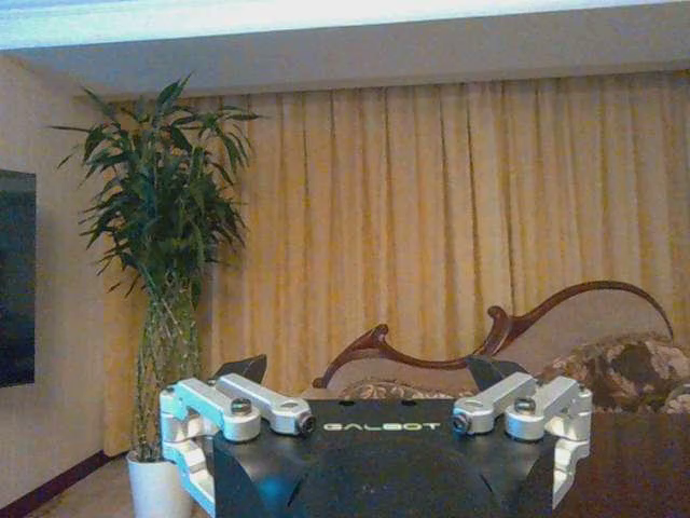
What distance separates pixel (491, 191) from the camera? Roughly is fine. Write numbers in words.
eight feet
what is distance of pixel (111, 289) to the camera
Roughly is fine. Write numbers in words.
eight feet
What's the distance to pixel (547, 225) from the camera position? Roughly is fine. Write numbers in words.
nine feet
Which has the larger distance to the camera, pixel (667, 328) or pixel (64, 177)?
pixel (64, 177)
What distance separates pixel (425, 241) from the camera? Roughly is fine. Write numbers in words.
nine feet
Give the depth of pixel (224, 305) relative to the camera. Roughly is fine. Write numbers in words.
nine feet
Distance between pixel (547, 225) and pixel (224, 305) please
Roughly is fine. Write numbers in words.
seven feet
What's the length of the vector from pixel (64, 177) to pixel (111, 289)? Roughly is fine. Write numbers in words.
two feet
